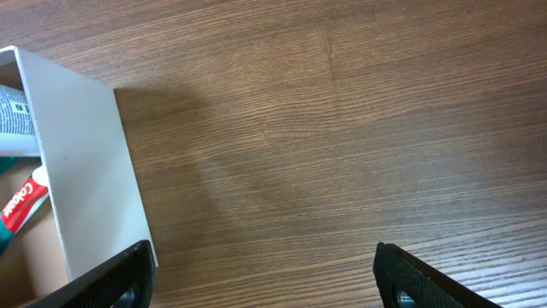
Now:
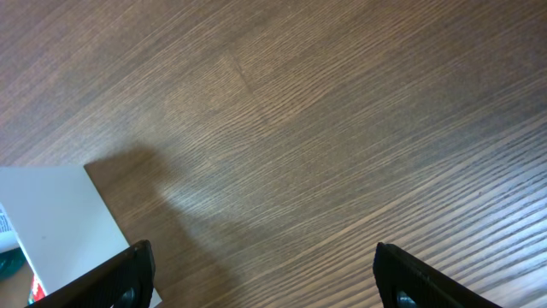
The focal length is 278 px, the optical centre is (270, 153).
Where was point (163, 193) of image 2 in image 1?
[199, 152]
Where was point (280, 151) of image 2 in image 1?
[344, 152]
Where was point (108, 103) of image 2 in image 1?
[167, 32]
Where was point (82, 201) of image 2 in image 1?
[106, 129]
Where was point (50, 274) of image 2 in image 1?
[67, 203]
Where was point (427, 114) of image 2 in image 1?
[501, 166]
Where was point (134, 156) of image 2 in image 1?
[179, 99]
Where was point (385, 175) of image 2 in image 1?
[439, 211]
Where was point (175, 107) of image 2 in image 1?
[244, 64]
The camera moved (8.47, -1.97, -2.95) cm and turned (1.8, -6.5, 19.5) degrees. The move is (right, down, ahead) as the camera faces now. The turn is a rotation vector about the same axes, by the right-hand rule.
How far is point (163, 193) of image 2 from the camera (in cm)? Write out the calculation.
Same point in image 1: (199, 152)
Lens distortion: small
With the camera's turn undone = (199, 152) rotated by (-1.8, 6.5, -19.5) degrees = (236, 179)
Disparity in x = 236 − 163 = 73 px
Pixels from centre = 236 − 270 = -34 px
Depth = (focal length × move right − pixels from centre × move ahead) ÷ disparity = (278 × 8.47 − (-34) × (-2.95)) ÷ 73 = (2354.66 − 100.3) ÷ 73 = 2254.36 ÷ 73 = 30.9 cm
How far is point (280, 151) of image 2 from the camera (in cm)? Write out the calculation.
Same point in image 1: (344, 152)
Lens distortion: small
With the camera's turn undone = (344, 152) rotated by (-1.8, 6.5, -19.5) degrees = (375, 130)
Disparity in x = 375 − 280 = 95 px
Pixels from centre = 375 − 270 = 105 px
Depth = (focal length × move right − pixels from centre × move ahead) ÷ disparity = (278 × 8.47 − 105 × (-2.95)) ÷ 95 = (2354.66 − (-309.75)) ÷ 95 = 2664.41 ÷ 95 = 28.0 cm
